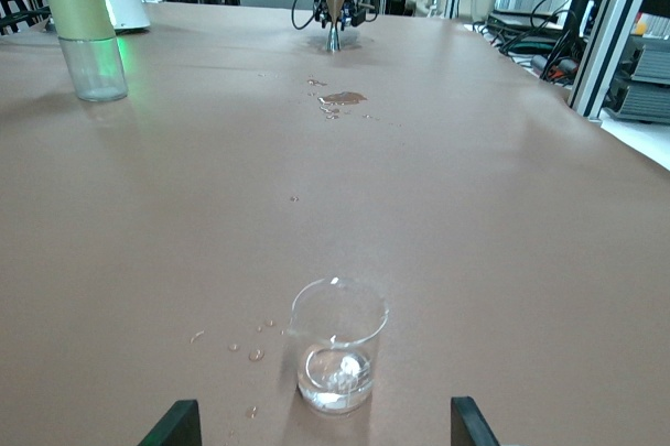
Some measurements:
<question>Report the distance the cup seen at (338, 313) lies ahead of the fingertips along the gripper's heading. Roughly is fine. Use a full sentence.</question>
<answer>Projected onto the approach axis, the distance from the fingertips to the cup seen at (338, 313) comes to 14 centimeters.</answer>
